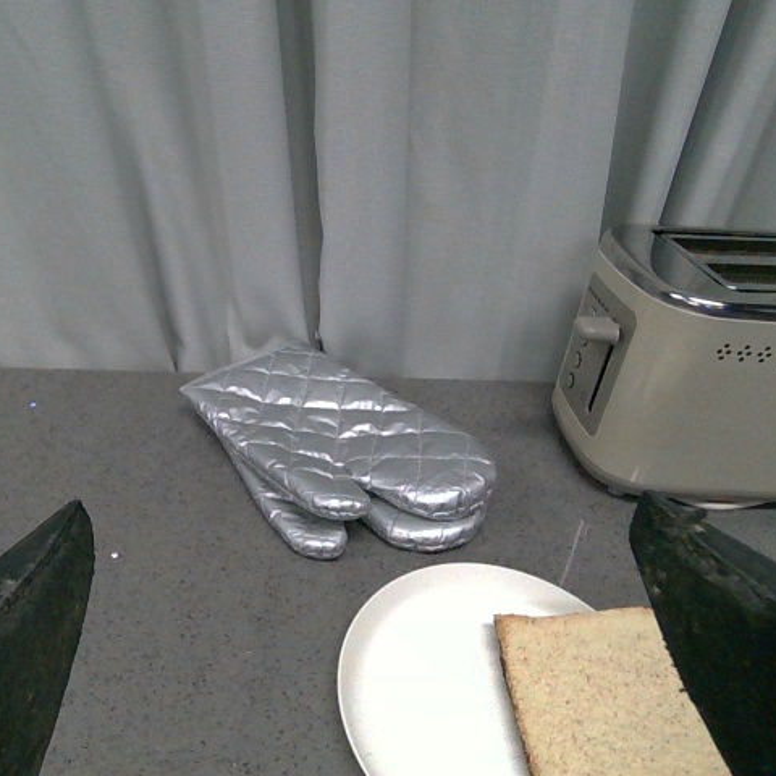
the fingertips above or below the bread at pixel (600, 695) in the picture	above
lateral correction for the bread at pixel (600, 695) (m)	0.165 right
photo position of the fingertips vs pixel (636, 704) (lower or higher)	higher
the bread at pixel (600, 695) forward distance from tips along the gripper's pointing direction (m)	0.152
